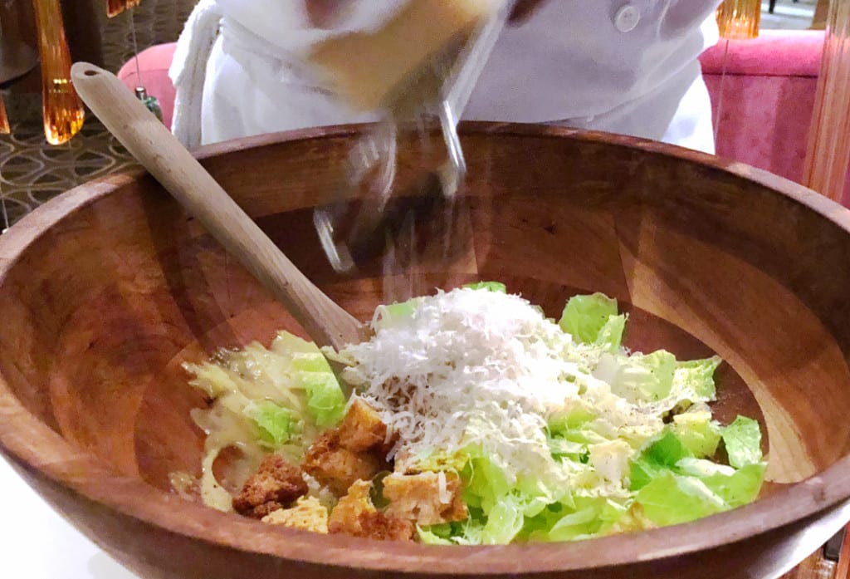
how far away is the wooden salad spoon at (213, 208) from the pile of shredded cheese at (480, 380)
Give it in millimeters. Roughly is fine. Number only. 151
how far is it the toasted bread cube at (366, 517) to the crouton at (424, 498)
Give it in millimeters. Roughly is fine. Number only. 26
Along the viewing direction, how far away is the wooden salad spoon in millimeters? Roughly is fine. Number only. 583
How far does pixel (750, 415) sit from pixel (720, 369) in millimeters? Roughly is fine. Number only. 34
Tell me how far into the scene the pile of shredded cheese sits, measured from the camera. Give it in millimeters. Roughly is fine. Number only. 545
